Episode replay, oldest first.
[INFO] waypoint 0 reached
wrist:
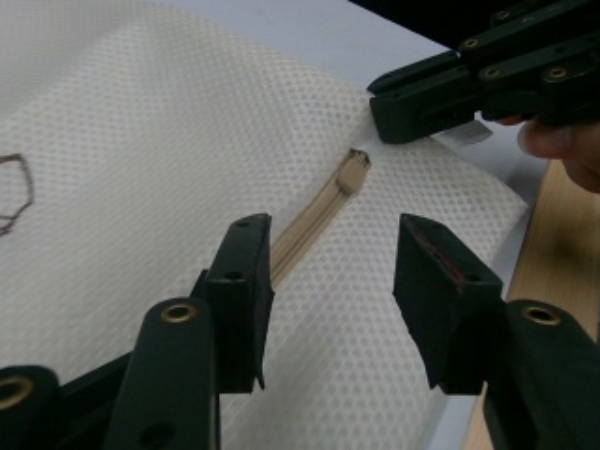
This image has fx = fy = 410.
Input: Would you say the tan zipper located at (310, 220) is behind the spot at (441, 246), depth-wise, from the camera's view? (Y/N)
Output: Y
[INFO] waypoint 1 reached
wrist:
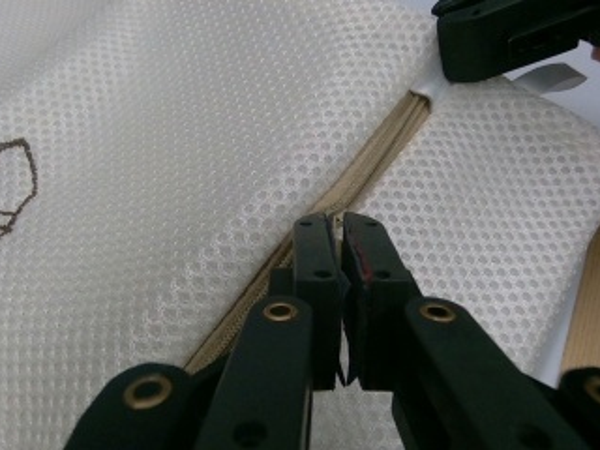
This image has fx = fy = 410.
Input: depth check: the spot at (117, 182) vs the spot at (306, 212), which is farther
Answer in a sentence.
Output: It would be the spot at (117, 182).
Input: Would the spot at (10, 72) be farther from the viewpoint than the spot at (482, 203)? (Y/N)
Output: Y
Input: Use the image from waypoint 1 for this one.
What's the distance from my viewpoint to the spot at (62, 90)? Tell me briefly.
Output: Estimated at 166 mm.
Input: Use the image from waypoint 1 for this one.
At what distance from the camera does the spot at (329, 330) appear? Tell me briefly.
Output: Estimated at 75 mm.
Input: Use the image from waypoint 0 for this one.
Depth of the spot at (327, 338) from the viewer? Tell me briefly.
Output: 150 mm.
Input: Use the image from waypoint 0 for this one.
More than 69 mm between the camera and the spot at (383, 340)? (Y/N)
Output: Y
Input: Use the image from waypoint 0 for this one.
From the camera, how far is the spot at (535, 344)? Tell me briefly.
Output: Roughly 63 mm.
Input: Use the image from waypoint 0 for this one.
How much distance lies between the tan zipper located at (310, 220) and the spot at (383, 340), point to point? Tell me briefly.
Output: About 57 mm, straight-line.
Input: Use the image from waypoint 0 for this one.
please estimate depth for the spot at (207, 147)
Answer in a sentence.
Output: Its depth is about 198 mm.
